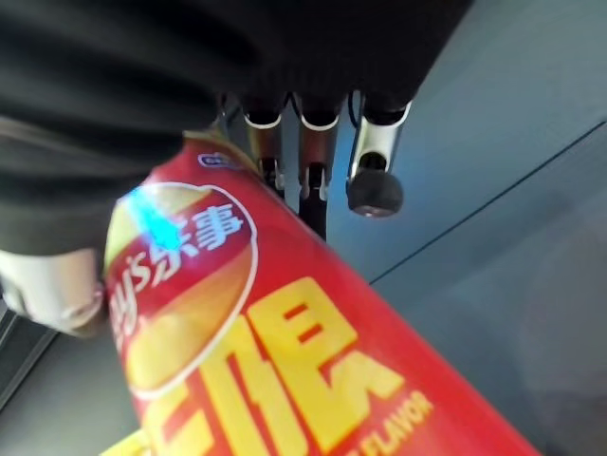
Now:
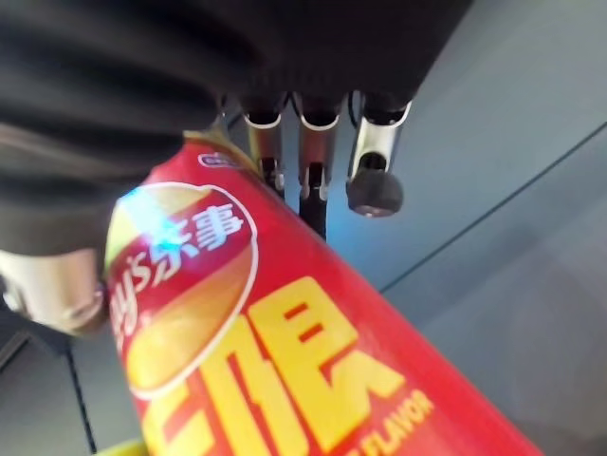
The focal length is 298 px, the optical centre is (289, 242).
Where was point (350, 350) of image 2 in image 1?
moved
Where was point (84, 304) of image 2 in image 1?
on the gripper
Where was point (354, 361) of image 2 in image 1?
moved
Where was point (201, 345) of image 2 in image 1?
moved
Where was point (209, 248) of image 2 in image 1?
moved
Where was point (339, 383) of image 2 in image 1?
moved
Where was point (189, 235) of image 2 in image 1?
moved
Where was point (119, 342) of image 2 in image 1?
on the gripper
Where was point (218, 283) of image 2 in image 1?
moved
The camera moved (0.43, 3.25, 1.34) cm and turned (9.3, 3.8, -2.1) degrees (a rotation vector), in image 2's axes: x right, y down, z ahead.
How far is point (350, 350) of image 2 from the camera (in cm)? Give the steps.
Match in image 1: it moved, so can't triangulate
Depth by eye ≈ 6.5 cm
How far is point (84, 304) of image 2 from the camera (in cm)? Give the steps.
Match in image 1: it moves with the camera, so can't triangulate
Depth by eye ≈ 8.4 cm
